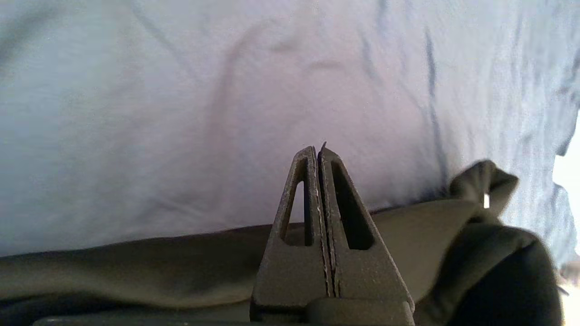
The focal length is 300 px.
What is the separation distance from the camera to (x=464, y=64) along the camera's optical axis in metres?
0.41

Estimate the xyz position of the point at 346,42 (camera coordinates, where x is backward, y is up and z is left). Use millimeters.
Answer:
(-282, 119, -54)

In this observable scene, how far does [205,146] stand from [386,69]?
0.712ft

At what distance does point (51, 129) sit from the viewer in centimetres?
15.3

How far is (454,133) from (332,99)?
0.23 m

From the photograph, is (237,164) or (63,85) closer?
(63,85)

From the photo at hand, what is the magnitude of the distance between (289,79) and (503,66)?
0.43 m

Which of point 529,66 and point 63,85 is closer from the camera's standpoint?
point 63,85

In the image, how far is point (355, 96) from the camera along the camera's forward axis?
29.4 centimetres

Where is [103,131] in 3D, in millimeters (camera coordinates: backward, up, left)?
(-167, 20, 105)

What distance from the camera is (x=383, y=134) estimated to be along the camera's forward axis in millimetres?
323

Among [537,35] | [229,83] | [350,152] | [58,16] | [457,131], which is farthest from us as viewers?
[537,35]

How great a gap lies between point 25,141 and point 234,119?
4.66 inches

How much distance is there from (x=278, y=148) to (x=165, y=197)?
0.10 metres

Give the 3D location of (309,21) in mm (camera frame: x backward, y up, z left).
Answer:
(-253, 125, -17)

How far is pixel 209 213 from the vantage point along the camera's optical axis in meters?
0.21

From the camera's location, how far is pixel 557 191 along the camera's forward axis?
0.69m

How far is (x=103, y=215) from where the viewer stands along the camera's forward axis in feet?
0.56

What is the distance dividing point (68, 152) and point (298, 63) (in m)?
0.17

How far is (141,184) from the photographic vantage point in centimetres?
18.3

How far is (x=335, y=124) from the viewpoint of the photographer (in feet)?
0.92

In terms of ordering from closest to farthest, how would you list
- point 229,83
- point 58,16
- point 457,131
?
1. point 58,16
2. point 229,83
3. point 457,131
